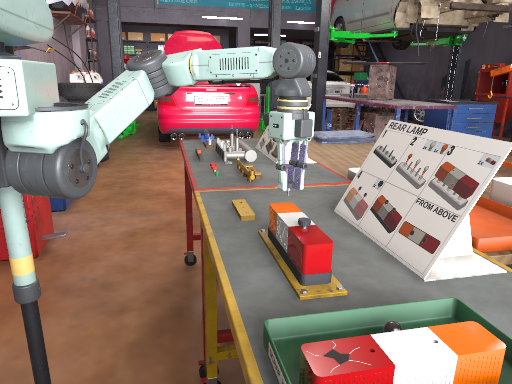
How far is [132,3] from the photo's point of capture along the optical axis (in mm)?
10634

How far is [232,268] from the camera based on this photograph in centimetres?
81.6

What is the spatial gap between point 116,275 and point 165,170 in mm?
2905

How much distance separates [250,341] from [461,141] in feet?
1.999

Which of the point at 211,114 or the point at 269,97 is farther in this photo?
the point at 269,97

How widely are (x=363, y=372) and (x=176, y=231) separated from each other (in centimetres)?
286.6

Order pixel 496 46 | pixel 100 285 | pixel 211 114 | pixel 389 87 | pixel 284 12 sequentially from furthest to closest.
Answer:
pixel 284 12 > pixel 496 46 > pixel 211 114 > pixel 389 87 > pixel 100 285

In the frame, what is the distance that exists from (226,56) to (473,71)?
10.675 m

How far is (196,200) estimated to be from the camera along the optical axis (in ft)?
4.177

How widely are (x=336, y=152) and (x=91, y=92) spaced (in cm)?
419.3

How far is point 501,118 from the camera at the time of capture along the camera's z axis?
8369 millimetres

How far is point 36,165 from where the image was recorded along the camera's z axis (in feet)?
2.140

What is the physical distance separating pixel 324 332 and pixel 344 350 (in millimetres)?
125

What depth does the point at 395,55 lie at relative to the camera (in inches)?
508.47

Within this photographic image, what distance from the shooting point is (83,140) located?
67.3 centimetres

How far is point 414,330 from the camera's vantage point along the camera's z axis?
52.1 cm

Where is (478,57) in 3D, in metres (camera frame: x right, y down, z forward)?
(5.273, -3.187, 9.561)

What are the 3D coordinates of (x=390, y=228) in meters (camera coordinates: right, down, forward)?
(0.307, 0.083, 0.922)

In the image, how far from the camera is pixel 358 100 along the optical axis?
519.7 centimetres

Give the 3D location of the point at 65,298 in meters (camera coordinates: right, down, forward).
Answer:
(-1.052, 0.588, 2.227)

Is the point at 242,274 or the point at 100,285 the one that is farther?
the point at 100,285

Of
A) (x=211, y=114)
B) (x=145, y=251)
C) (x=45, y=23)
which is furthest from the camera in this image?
(x=211, y=114)

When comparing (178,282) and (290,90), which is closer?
(290,90)
